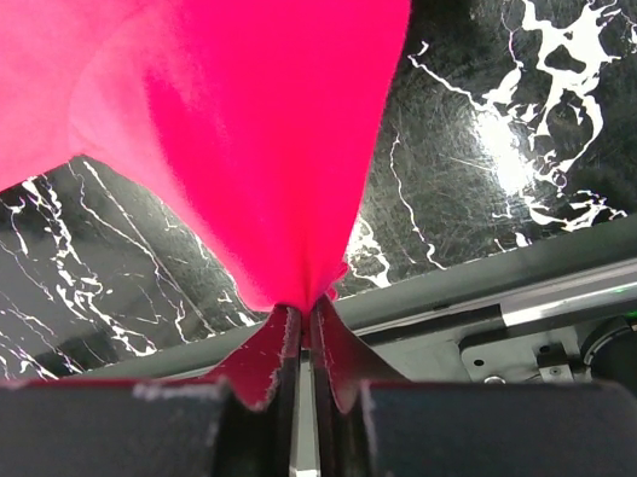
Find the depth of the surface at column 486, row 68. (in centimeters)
roughly 22.0 centimeters
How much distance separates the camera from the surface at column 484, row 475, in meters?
roughly 0.030 meters
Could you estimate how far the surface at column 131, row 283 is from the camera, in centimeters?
roughly 34.4 centimeters
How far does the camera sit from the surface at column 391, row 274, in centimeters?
roughly 29.3 centimeters
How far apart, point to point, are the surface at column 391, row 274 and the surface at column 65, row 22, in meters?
roughly 0.224 meters
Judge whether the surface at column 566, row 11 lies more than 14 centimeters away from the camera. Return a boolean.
true
